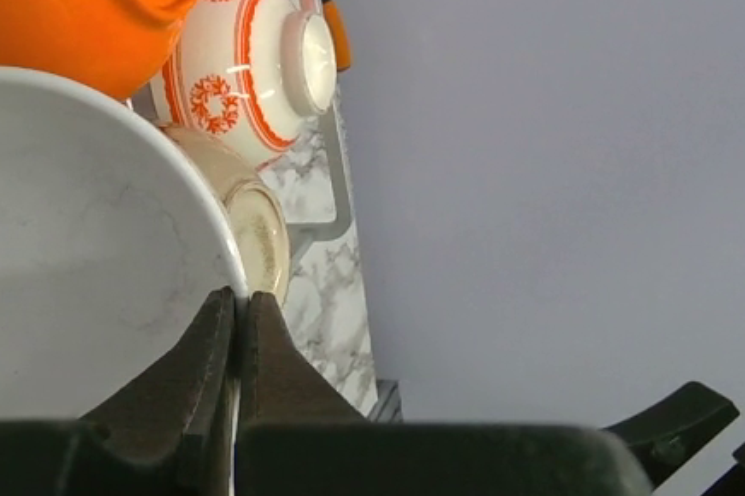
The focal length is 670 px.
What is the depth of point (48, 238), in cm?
17.7
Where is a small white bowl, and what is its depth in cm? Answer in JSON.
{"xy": [4, 243], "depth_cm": 17.5}
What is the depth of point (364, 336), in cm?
71.9
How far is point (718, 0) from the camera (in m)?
0.550
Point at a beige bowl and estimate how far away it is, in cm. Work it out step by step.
Position in the image: (252, 206)
Opposite edges: (201, 131), (286, 286)
Size in pixels = sqrt((286 - 201)^2 + (286 - 131)^2) = 177 px
Actual size: about 7.1 cm
Depth = focal length * actual size / size in pixels = 670 * 7.1 / 177 = 26.9 cm
